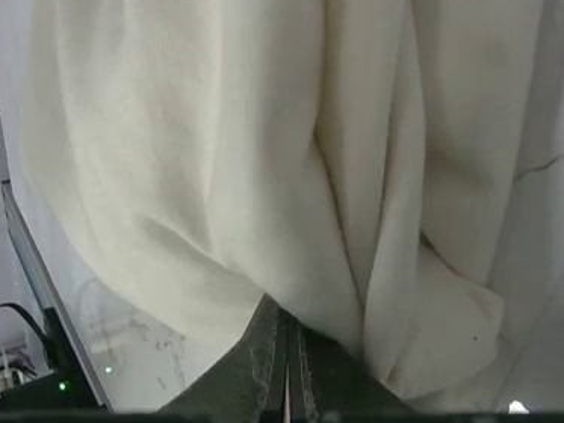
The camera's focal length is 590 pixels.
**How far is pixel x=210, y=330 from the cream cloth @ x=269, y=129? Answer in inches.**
About 3 inches.

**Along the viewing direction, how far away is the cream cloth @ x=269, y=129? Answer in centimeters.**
About 11 centimeters.

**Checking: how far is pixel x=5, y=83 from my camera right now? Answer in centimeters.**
About 54 centimeters.

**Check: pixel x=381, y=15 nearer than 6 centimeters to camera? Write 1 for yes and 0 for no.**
0

